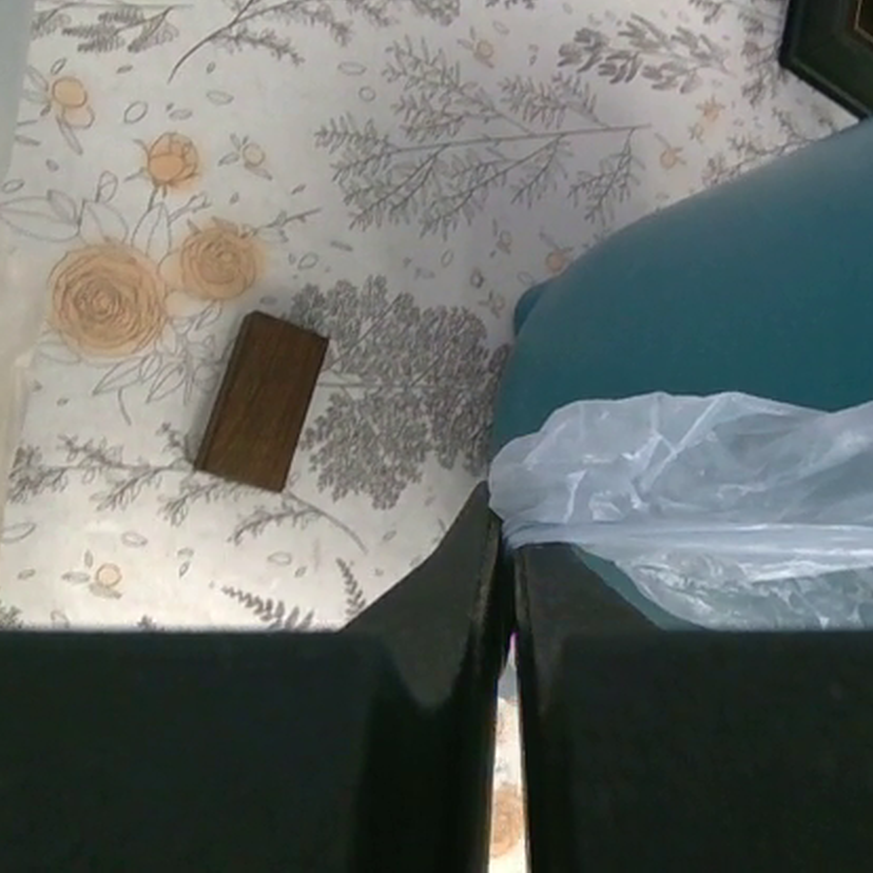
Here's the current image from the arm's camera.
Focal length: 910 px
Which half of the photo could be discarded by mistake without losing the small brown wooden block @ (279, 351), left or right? right
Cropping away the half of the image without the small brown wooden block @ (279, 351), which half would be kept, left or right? left
